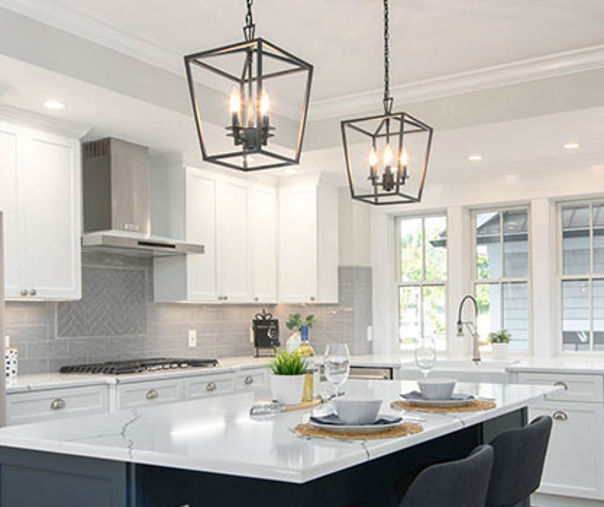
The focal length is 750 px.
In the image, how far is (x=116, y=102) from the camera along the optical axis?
13.5 feet

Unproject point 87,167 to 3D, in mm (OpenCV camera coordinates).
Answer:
(-1355, -539, 4835)

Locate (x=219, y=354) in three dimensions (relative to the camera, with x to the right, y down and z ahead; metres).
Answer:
(-0.67, 0.82, 6.05)

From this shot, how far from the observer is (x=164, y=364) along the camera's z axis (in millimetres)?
4799

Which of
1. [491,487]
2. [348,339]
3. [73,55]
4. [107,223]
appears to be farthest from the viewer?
[348,339]

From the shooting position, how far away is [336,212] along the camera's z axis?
20.4ft

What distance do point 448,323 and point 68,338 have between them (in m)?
3.03

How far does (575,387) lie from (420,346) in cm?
206

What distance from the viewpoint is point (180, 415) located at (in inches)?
98.4

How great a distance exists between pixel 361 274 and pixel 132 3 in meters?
3.35

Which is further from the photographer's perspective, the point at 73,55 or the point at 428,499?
the point at 73,55

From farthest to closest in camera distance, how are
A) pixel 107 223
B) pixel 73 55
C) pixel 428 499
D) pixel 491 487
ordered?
pixel 107 223 > pixel 73 55 > pixel 491 487 > pixel 428 499

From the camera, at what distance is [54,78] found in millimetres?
3747

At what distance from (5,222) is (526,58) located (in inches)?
120

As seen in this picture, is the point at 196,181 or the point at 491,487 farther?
the point at 196,181

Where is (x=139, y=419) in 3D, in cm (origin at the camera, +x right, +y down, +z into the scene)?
(-52, 53, 237)

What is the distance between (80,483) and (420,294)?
4.70 meters

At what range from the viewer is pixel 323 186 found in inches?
241

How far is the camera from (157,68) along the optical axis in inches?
168

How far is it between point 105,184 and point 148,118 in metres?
0.55

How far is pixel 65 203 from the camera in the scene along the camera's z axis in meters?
4.49

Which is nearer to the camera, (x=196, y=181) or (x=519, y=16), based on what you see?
(x=519, y=16)

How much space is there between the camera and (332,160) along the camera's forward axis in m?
5.55
